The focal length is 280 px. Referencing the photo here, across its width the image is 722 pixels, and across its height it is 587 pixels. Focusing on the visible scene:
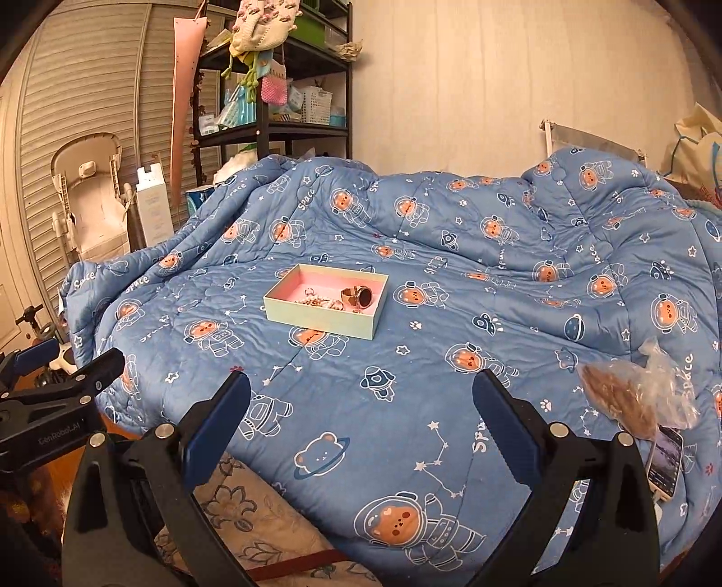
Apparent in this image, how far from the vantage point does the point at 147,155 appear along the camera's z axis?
1249 mm

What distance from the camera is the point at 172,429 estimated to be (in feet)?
0.205

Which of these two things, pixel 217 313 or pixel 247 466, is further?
pixel 217 313

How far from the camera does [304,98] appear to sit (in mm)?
1127

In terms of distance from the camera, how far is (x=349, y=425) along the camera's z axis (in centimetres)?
29.4

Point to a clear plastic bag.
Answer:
(641, 393)

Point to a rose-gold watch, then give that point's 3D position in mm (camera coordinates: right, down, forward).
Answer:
(359,298), at (-1, 13, 515)

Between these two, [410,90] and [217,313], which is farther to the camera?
[410,90]

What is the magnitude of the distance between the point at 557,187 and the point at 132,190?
1.979 metres

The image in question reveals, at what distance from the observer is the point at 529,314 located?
1.478 ft

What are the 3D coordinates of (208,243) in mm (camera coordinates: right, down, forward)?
(-422, -133, 683)

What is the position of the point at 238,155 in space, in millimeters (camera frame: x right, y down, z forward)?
(-524, -589, 1016)

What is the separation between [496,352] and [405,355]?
0.513ft

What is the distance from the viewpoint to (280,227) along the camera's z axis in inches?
28.72

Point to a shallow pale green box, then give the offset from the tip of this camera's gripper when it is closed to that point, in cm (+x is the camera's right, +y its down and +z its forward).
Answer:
(326,312), offset (-5.5, -0.3, 31.4)

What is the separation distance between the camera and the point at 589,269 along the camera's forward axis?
0.480m

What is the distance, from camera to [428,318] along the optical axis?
19.33 inches

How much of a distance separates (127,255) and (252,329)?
438 mm

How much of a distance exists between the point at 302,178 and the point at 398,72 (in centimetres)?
111.8

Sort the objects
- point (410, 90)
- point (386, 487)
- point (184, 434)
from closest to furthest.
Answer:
point (184, 434)
point (386, 487)
point (410, 90)
